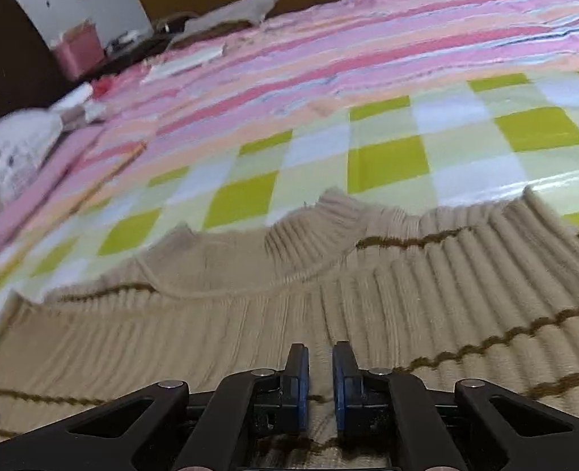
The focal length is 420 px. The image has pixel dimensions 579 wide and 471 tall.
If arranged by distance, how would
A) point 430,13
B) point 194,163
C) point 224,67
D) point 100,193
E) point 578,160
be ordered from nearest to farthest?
point 578,160, point 194,163, point 100,193, point 430,13, point 224,67

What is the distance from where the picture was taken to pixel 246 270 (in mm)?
240

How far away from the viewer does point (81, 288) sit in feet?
0.935

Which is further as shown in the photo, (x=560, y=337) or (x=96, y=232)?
(x=96, y=232)

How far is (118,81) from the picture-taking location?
1060 mm

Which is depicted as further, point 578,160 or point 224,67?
point 224,67

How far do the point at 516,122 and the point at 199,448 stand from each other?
288 mm

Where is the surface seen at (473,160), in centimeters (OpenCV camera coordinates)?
(11.4, -4.8, 24.5)

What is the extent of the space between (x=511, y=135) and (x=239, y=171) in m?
0.222

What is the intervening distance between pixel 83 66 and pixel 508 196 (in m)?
1.443

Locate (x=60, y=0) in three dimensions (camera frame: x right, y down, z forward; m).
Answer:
(-0.950, -0.960, 1.355)

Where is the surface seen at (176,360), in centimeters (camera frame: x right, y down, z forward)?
(-5.8, 6.3, 20.4)

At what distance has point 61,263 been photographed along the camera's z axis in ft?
1.213

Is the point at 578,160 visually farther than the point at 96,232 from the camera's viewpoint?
No

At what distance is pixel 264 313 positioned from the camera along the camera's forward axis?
0.690 ft

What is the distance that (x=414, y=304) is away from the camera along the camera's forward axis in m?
0.173

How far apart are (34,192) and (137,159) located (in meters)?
0.214

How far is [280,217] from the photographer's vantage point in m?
0.259

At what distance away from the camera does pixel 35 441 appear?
0.192 feet

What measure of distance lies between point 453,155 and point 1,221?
2.028 ft

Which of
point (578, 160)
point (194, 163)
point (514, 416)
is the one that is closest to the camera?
point (514, 416)

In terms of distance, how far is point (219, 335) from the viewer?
0.210m

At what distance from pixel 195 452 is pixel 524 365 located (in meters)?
0.110
